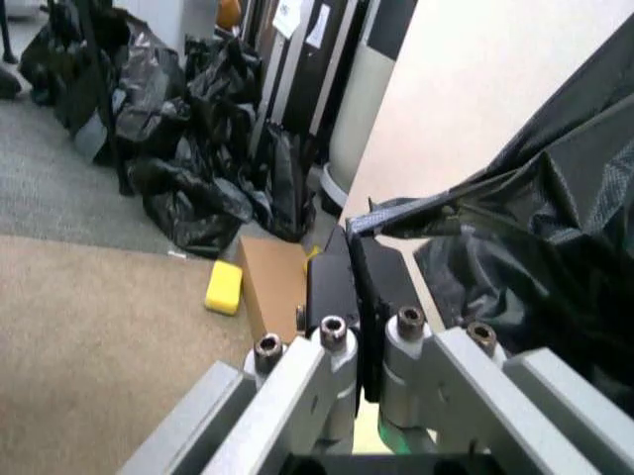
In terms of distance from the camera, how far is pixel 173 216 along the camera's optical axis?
33.52 inches

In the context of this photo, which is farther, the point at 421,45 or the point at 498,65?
the point at 421,45

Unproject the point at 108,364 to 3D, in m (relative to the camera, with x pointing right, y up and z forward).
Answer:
(-0.333, -0.151, 0.521)

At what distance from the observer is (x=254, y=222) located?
1.04 m

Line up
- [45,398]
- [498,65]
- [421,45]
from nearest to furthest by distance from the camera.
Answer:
1. [45,398]
2. [498,65]
3. [421,45]

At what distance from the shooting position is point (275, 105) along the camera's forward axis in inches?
46.48

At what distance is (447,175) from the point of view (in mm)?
660

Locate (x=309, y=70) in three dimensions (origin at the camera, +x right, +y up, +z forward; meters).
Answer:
(-0.014, 0.461, 1.167)

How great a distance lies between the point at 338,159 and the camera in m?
1.34

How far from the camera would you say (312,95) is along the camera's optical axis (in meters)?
1.21

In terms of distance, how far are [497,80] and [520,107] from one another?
68mm

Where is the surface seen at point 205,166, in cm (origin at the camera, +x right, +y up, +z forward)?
(-34.4, 17.6, 103.0)

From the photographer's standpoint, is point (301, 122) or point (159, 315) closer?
point (159, 315)

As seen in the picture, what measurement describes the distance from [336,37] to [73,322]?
101.1cm

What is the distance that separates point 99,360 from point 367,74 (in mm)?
1038

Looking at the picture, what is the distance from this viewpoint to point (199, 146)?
40.63 inches

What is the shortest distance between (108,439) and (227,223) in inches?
22.01

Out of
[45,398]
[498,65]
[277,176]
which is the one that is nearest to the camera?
[45,398]

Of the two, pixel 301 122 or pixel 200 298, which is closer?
pixel 200 298

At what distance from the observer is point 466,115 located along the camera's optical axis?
638mm

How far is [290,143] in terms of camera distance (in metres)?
1.05

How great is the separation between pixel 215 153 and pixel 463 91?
74.2 cm

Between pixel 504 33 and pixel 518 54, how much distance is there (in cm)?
5.3
